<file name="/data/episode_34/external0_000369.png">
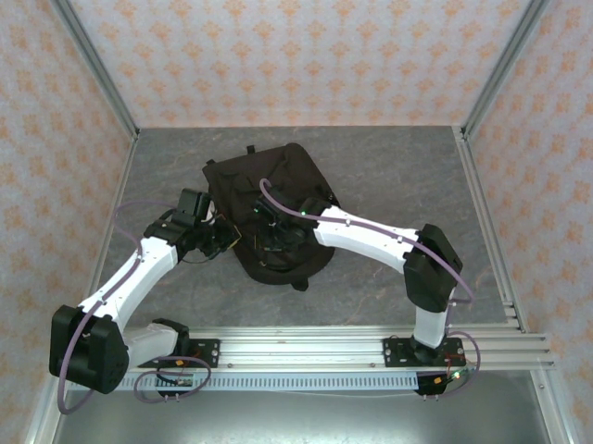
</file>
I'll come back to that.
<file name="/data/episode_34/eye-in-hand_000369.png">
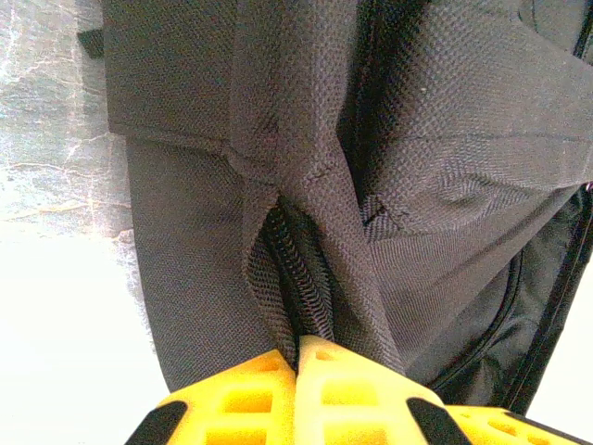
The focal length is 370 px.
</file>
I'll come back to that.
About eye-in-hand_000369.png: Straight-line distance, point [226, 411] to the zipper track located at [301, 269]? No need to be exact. 0.03m.
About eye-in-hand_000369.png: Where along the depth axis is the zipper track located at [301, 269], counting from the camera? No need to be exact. 0.08m.
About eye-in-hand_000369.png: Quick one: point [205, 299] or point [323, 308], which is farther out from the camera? Point [205, 299].
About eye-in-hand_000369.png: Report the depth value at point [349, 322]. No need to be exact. 0.09m.
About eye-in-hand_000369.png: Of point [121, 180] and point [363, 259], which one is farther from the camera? Point [121, 180].
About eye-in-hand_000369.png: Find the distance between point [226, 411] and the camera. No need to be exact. 0.07m.
